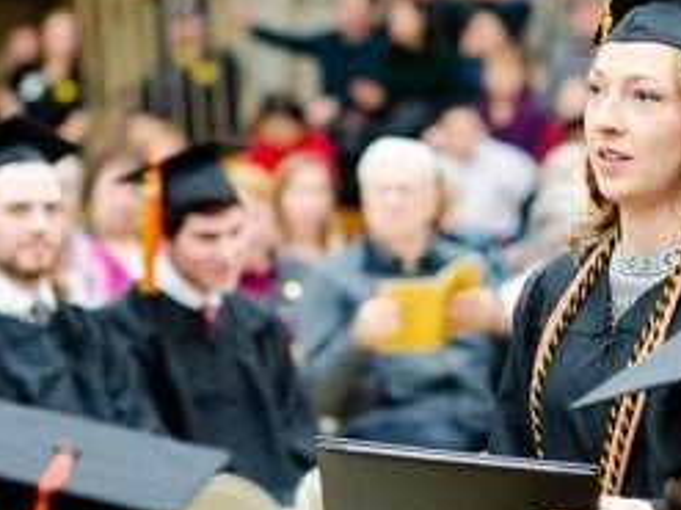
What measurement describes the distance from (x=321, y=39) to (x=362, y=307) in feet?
21.0

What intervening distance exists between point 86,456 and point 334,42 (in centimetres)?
1254

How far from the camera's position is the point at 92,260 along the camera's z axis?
34.8ft

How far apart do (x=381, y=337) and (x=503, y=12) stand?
6868 millimetres

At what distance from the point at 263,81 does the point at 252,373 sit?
9.10 m

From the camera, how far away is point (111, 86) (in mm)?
17344

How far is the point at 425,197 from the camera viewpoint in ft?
33.7

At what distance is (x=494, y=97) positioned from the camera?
14.6m

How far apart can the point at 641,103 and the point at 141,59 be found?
12942mm

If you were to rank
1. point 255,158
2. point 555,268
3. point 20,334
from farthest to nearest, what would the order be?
point 255,158 > point 20,334 > point 555,268

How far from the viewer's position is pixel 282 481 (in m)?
8.99

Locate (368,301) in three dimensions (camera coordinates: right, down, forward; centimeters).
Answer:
(10, 16, 1004)

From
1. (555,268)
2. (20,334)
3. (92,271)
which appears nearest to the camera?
(555,268)

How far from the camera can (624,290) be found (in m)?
4.86

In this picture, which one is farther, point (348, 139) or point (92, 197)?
point (348, 139)

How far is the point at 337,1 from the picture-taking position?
17899mm

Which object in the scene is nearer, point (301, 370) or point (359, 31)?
point (301, 370)

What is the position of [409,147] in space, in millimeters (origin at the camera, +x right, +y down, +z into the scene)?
(247, -385, 10316)

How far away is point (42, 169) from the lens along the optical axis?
841 cm

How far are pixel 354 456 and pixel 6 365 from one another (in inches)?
158

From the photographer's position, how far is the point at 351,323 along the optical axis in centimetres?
1005

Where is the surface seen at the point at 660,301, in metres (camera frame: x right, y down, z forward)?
(0.54, 0.08, 4.80)

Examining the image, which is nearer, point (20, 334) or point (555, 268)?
point (555, 268)
